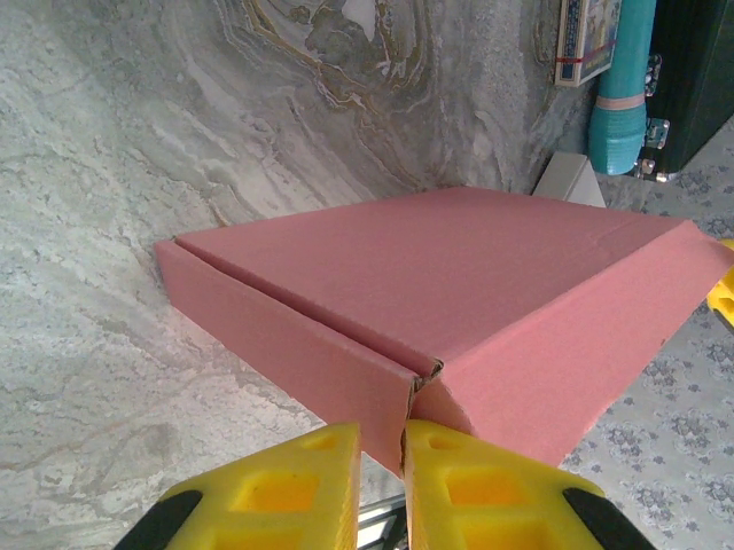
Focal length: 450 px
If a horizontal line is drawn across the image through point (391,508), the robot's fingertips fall above it.
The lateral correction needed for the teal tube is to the right.
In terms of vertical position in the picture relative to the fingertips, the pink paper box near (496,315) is further up.
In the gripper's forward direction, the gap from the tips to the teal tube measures 33.0 cm.
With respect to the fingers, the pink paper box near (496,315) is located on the right.
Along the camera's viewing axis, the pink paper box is 11.1 cm out.
